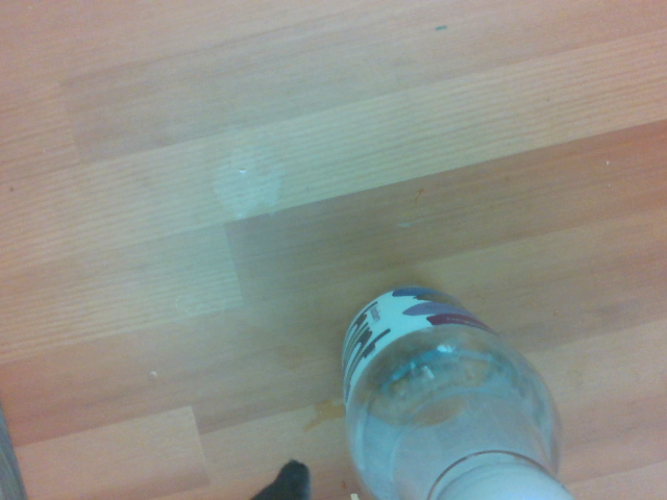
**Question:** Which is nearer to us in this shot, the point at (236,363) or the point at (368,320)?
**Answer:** point at (368,320)

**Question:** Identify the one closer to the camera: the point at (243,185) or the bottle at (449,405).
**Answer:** bottle at (449,405)

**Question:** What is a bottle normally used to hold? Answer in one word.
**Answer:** Liquid

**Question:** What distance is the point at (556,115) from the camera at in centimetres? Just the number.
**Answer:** 31.4

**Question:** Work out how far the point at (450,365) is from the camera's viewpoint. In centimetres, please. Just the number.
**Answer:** 19.6

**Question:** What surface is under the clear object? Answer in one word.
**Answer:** Wood

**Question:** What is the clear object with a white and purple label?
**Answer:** A plastic bottle

